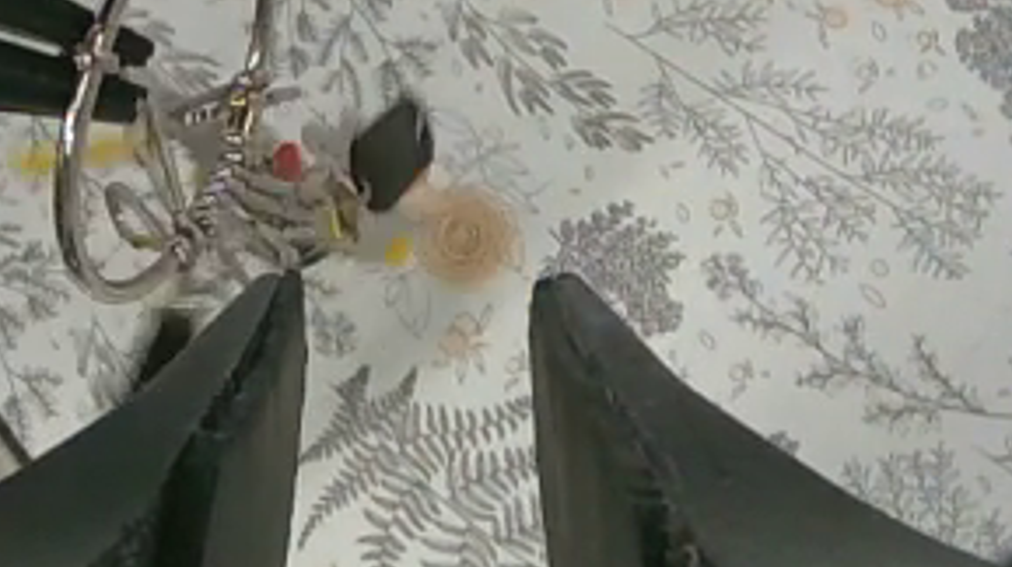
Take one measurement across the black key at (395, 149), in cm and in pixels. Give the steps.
Actual span ≈ 3.9 cm
Endpoints: (358, 187), (425, 120)
Span in the image = sqrt((425 - 358)^2 + (187 - 120)^2) = 95 px
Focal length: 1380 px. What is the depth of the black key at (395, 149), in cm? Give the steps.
Depth = focal length * actual span / span in the image = 1380 * 3.9 / 95 = 56.7 cm
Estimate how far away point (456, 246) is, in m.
0.539
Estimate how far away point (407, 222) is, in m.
0.546
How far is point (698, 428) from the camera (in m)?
0.099
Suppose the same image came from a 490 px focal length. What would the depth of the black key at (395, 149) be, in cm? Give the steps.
Depth = focal length * actual span / span in the image = 490 * 3.9 / 95 = 20.1 cm
